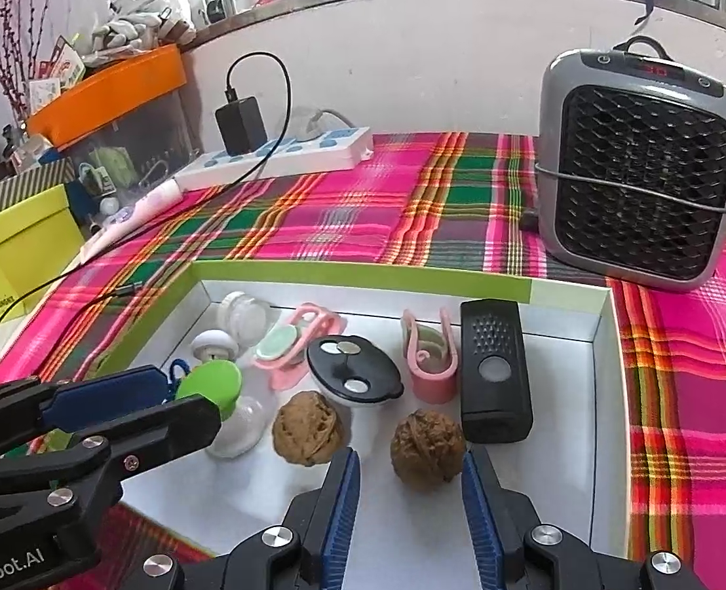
> Give me the range from the camera to pixel (211, 115).
Looks like 61.5 centimetres.
> Give me the range from the camera to pixel (118, 129).
Looks like 47.0 centimetres.
> Give me the range from the camera to pixel (227, 234).
Looks like 34.3 centimetres.
> Give me the range from the camera to pixel (351, 32).
Looks like 47.3 centimetres.
> Give me the range from the camera to pixel (538, 241).
Looks like 25.0 centimetres.
